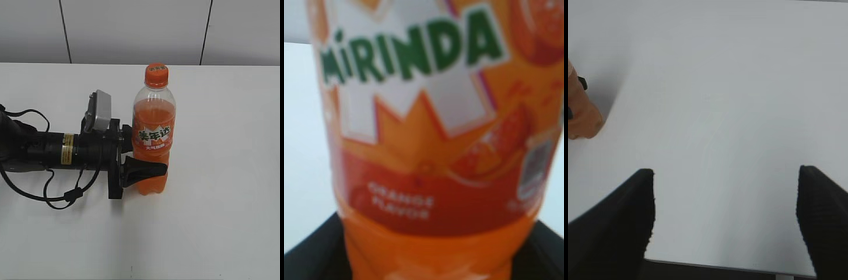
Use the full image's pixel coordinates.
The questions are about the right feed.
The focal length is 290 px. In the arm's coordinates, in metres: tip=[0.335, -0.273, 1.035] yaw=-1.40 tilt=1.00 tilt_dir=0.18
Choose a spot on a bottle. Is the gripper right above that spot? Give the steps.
Bottle: pixel (571, 106)
Going straight down, the gripper lands at: (727, 274)
Offset right in the picture ≈ -0.216 m
Offset up in the picture ≈ 0.210 m
Picture right, in the arm's axes = (cos(yaw), sin(yaw)) = (cos(-1.40), sin(-1.40)) = (0.170, -0.985)
Picture up, in the arm's axes = (-sin(yaw), cos(yaw)) = (0.985, 0.170)
Move = offset right × picture right + offset up × picture up = -0.216 × (0.170, -0.985) + 0.210 × (0.985, 0.170) = (0.170, 0.248) m
Goal = tip + move = (0.335, -0.273) + (0.170, 0.248) = (0.505, -0.025) m
Distance to move = √(0.170² + 0.248²) = 0.301 m
Lined up (within 0.02 m)? 0.301 ≥ 0.02, so no
